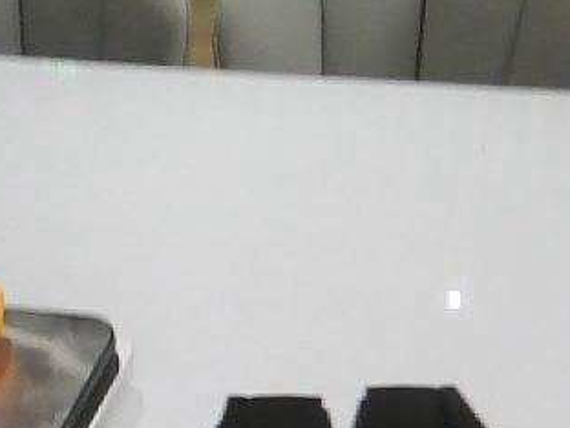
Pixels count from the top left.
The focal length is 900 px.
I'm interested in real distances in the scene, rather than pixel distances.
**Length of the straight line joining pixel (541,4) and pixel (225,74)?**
398 mm

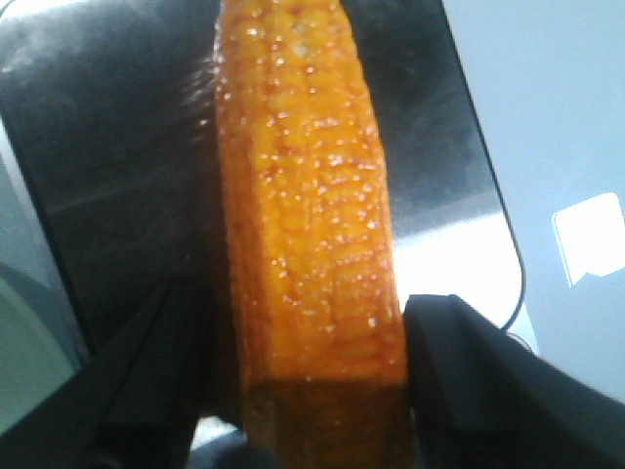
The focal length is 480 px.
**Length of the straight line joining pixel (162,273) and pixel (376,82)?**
86 mm

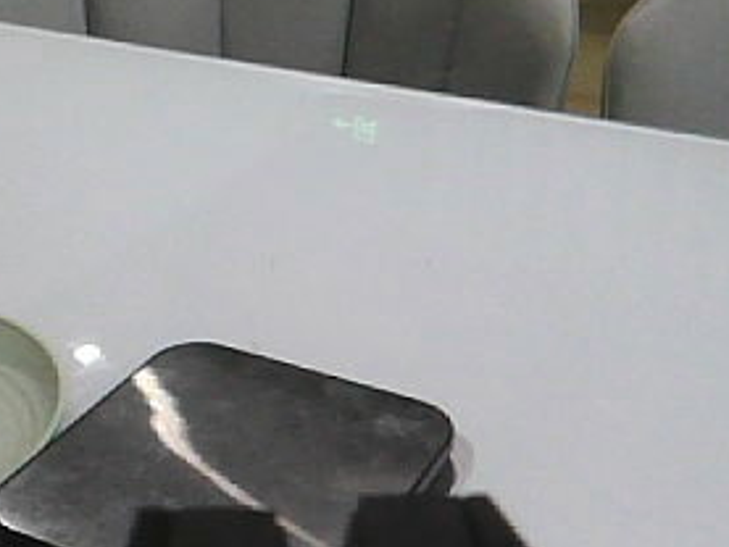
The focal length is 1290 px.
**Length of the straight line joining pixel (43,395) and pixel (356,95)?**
472 mm

